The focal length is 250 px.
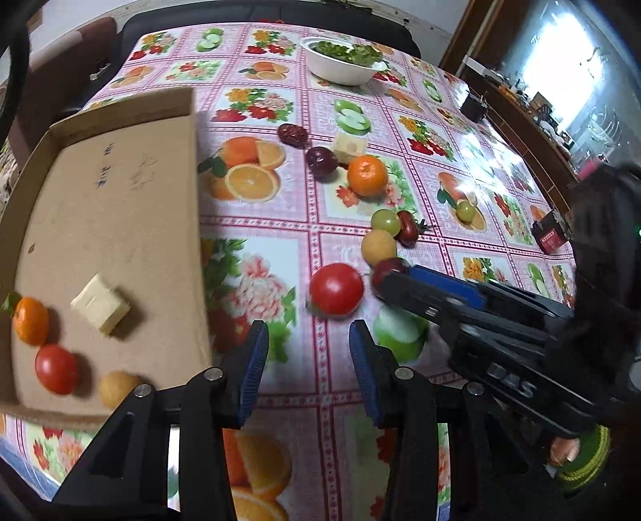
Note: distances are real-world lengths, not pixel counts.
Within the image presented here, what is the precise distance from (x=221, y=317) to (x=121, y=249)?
9.1cm

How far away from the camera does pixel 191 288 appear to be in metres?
0.142

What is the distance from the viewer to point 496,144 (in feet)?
1.265

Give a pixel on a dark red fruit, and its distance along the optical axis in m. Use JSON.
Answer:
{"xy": [293, 133], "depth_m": 0.217}

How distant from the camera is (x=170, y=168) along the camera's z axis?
0.182m

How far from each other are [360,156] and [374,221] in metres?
0.062

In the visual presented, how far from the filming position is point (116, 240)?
14.1 centimetres

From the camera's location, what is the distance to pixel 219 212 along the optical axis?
17.7 centimetres

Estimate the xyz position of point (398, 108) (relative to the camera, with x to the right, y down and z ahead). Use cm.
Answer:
(14.7, -25.1, 32.6)

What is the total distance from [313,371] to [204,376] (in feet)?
0.262

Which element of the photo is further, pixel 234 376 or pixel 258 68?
pixel 258 68

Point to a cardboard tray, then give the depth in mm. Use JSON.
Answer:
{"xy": [120, 209], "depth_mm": 153}

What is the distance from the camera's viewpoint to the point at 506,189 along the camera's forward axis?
0.997 feet

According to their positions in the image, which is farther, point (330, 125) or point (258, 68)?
point (258, 68)

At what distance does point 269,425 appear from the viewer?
0.118m

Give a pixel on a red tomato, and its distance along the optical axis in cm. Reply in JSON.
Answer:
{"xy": [335, 287], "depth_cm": 13.9}

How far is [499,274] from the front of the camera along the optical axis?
0.691 feet

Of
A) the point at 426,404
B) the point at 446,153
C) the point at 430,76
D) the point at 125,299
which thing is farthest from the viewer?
the point at 430,76

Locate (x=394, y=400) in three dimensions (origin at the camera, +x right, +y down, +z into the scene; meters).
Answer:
(0.028, 0.045, 0.068)

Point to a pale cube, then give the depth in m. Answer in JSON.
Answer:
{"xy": [351, 145], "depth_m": 0.209}

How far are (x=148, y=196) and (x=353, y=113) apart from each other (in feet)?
0.880
